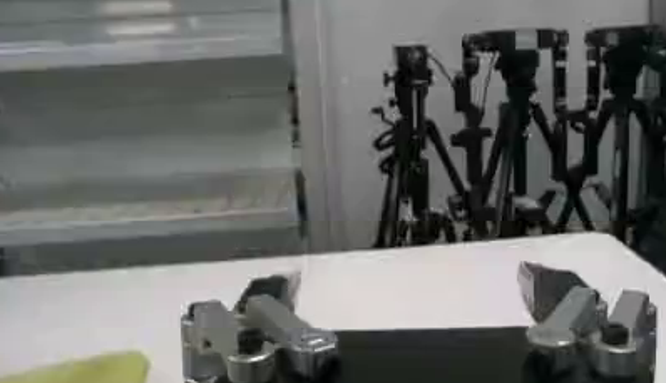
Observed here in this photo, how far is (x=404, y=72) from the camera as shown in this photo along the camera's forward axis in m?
1.198

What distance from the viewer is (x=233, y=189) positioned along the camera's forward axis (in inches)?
55.65

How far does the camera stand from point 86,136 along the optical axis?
1.592m

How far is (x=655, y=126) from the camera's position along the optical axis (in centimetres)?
119.6

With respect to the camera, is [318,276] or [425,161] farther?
[425,161]

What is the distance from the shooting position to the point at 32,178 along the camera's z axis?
1626 millimetres

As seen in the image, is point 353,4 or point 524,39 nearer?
point 524,39

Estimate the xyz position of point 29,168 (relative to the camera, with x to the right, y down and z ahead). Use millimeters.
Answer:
(-823, -67, 1621)

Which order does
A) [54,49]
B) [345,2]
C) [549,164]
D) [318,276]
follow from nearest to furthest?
[318,276] < [54,49] < [549,164] < [345,2]

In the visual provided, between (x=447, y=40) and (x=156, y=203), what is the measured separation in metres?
0.962

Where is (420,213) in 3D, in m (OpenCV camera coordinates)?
(0.193, 0.047, 1.195)

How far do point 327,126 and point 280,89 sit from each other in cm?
23.1

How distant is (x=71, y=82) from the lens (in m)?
1.561

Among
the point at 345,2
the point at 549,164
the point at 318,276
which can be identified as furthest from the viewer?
the point at 345,2

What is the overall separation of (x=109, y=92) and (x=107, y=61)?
419mm

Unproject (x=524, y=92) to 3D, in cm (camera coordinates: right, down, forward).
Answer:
(46.2, -23.7, 128.2)

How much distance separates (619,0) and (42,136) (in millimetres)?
1752

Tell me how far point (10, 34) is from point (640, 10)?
184.6cm

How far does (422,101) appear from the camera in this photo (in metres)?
1.162

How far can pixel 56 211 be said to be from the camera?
1.356 meters

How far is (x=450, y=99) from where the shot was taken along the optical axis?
1678 mm

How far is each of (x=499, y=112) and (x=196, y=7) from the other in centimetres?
86.6

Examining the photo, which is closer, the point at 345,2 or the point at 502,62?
the point at 502,62
